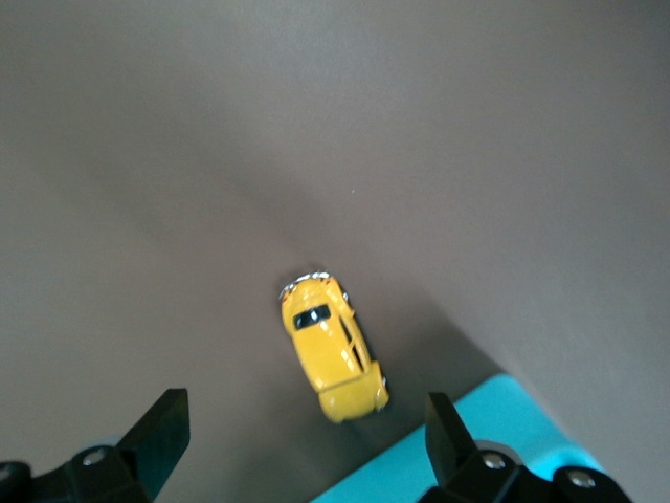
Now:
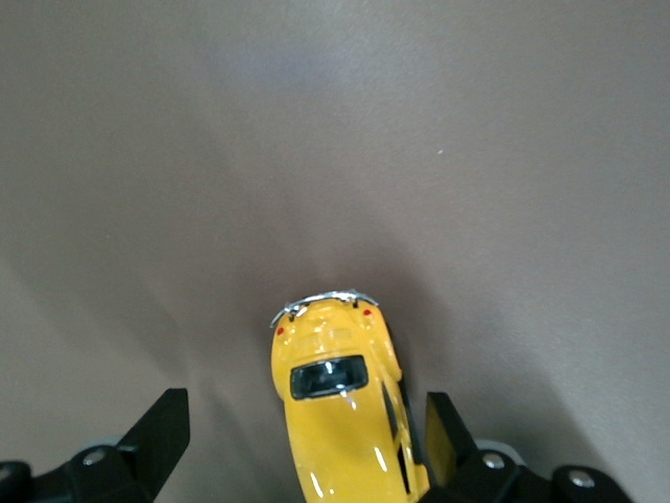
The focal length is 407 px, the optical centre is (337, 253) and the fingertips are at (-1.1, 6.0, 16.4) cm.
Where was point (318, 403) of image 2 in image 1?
[308, 331]
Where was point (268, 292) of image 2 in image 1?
[272, 277]
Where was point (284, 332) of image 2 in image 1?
[287, 300]
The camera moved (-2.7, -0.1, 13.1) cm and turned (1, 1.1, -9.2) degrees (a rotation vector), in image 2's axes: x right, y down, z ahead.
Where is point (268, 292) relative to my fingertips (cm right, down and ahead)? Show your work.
Match in image 1: (272, 277)
Lens distortion: small
With the camera's turn undone = (272, 277) rotated by (-1, -1.1, 9.2) degrees = (260, 273)
Disparity in y = 273 - 292 = -19 px
Pixels from centre = 273 - 253 = 20 px
Depth = (focal length · move down - pixels from centre · move ahead) / disparity = (407 · (-0.1) - 20 · 13.1) / (-19) = (-40.7 - 262) / (-19) = -302.7 / (-19) = 15.9 cm
Right of the camera = (x - centre x) · depth / focal length = (268 - 337) · 15.9 / 407 = -2.7 cm
Down from the camera = (y - centre y) · depth / focal length = (292 - 253) · 15.9 / 407 = 1.5 cm
From the fingertips = (right, down, depth) - fingertips = (-2.7, 1.5, 15.9) - (-1.1, 6.0, 16.4) = (-1.6, -4.5, -0.5) cm
Would closing now pinch that exact spot? no
